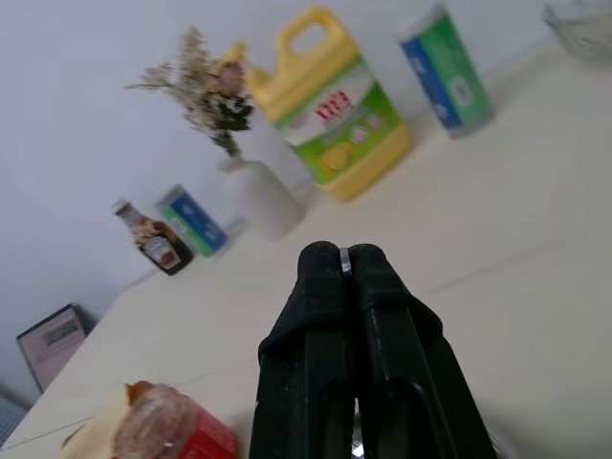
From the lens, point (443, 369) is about 6 cm away.
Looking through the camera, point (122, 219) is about 73 cm away.
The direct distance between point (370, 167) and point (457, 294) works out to 26 cm.
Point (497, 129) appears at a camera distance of 42 cm.
